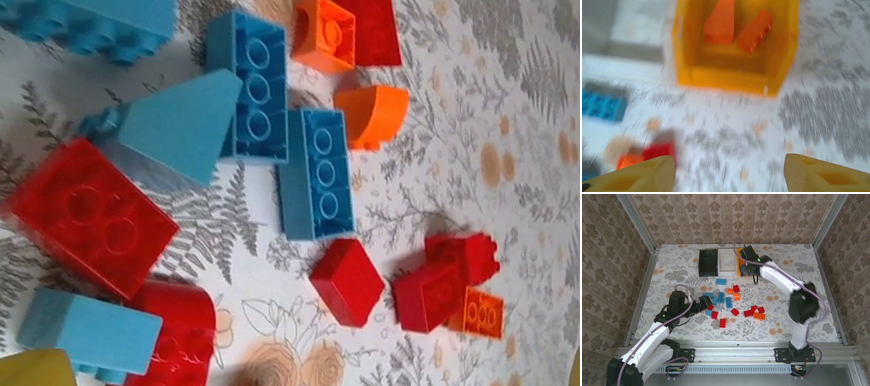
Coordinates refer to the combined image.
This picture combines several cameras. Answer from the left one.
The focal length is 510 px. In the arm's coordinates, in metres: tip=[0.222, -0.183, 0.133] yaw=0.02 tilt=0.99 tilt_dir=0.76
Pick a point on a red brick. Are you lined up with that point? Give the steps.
Red brick: at (88, 216)
Spot straight below the gripper: (104, 328)
Offset right in the image: about -0.002 m
Offset up in the image: about 0.035 m
Image right, in the arm's axes = (cos(yaw), sin(yaw)) = (cos(0.02), sin(0.02)) = (1.000, 0.020)
Image up, in the arm's axes = (-sin(yaw), cos(yaw)) = (-0.020, 1.000)
Move = offset right * image right + offset up * image up = -0.002 * (1.000, 0.020) + 0.035 * (-0.020, 1.000) = (-0.003, 0.035) m
New position = tip + move = (0.222, -0.183) + (-0.003, 0.035) = (0.219, -0.148) m
Length of the move = sqrt((-0.003)^2 + 0.035^2) = 0.035 m
Lined up (within 0.02 m)? 0.035 >= 0.02, so no
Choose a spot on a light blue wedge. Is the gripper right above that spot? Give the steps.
Light blue wedge: at (174, 126)
Spot straight below the gripper: (104, 328)
Offset right in the image: about 0.021 m
Offset up in the image: about 0.068 m
Image right, in the arm's axes = (cos(yaw), sin(yaw)) = (cos(0.02), sin(0.02)) = (1.000, 0.020)
Image up, in the arm's axes = (-sin(yaw), cos(yaw)) = (-0.020, 1.000)
Move = offset right * image right + offset up * image up = 0.021 * (1.000, 0.020) + 0.068 * (-0.020, 1.000) = (0.020, 0.068) m
New position = tip + move = (0.222, -0.183) + (0.020, 0.068) = (0.242, -0.115) m
Length of the move = sqrt(0.020^2 + 0.068^2) = 0.071 m
Lined up (within 0.02 m)? 0.071 >= 0.02, so no
